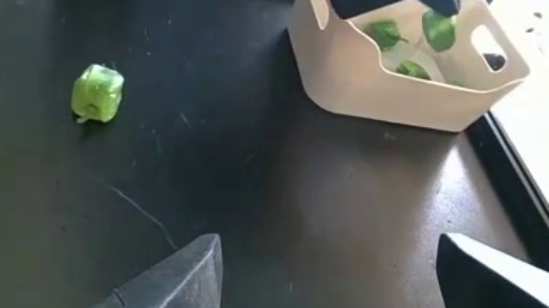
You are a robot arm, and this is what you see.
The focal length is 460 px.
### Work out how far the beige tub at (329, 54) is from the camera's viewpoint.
344 millimeters

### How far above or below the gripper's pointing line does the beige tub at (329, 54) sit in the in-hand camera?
up: 19 millimeters

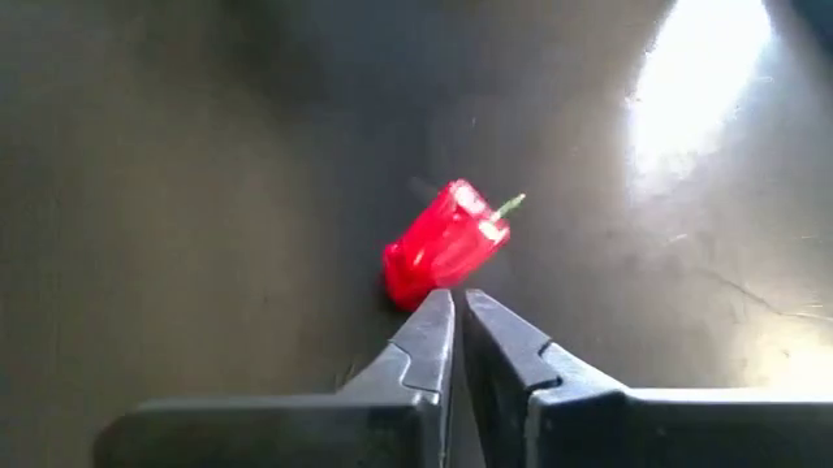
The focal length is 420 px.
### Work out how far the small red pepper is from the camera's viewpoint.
109 millimeters

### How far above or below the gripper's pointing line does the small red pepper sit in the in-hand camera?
up: 15 millimeters

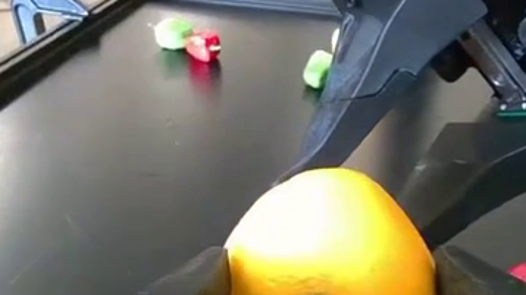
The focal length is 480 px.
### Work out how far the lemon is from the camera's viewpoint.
95 millimeters

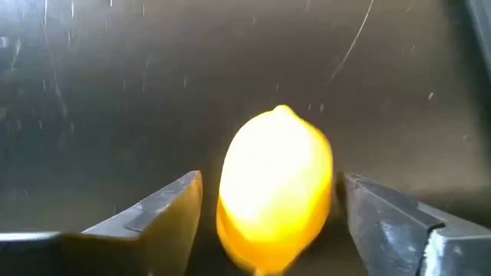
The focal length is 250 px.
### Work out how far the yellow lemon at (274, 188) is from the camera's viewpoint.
96 millimeters

